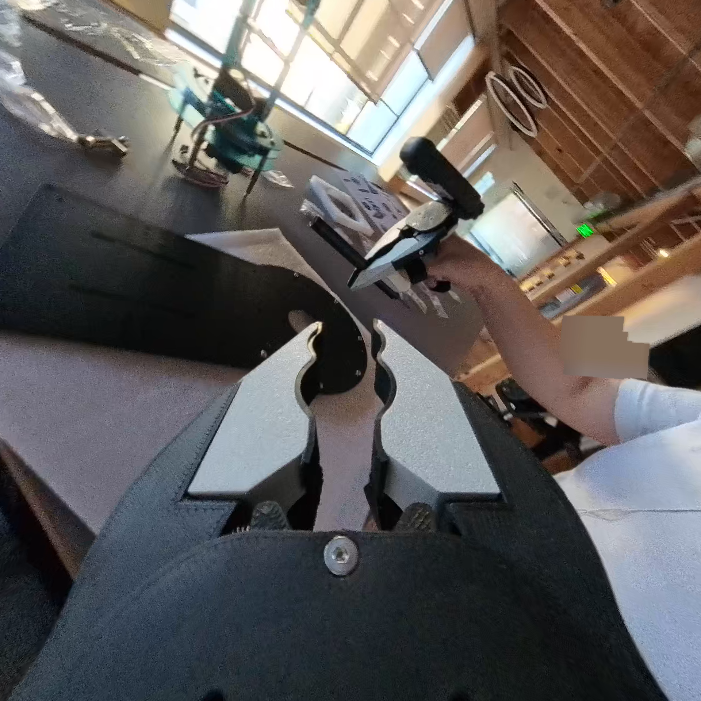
[request] What's the distance from my viewpoint to point (327, 290)?
[reply] Its depth is about 0.361m.
[request] Please determine whether point (129, 47) is closer to the camera than point (124, 341). (yes/no)
[reply] No
[request] For this image, determine the depth of point (46, 176).
[reply] It's roughly 0.215m from the lens.
[request] closest to cam between point (329, 513) and point (237, 276)?
[reply] Should be point (329, 513).
[request] Work out how far point (182, 389) is from the camera's viewpoint.
[reply] I'd say 0.189m.
